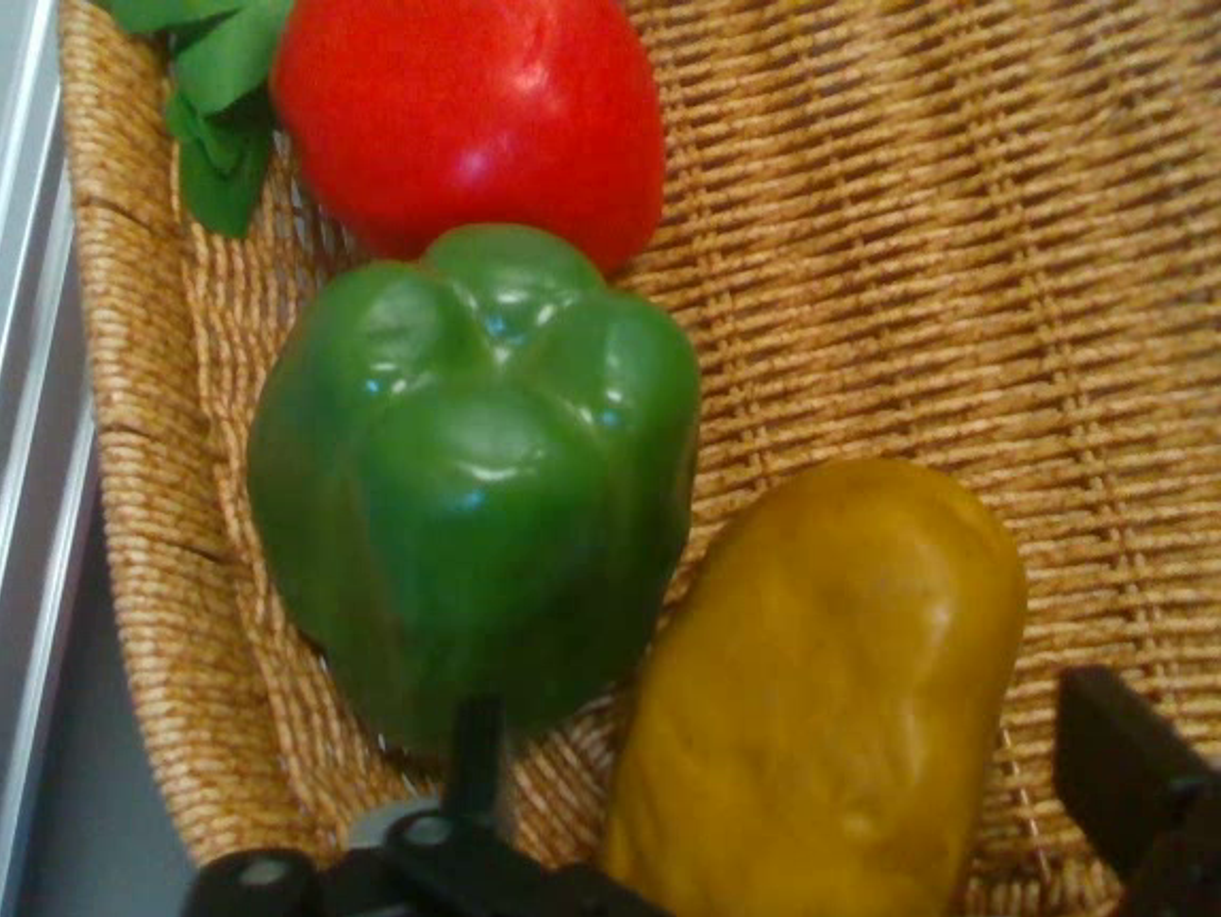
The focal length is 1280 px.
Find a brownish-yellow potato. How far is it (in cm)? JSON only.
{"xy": [828, 690], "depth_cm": 19.3}
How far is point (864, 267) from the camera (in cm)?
25.9
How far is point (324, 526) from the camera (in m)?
0.204
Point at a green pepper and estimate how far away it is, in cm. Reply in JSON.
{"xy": [479, 479], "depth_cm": 18.1}
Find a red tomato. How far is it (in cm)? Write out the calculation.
Location: (466, 118)
Edge pixels: (292, 137), (662, 137)
Apparent size = 662 - 292 = 370 px
Real size ~ 7.0 cm
Distance from the camera = focal length * real size / apparent size = 1280 * 7.0 / 370 = 24.2 cm
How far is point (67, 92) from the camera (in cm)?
24.6
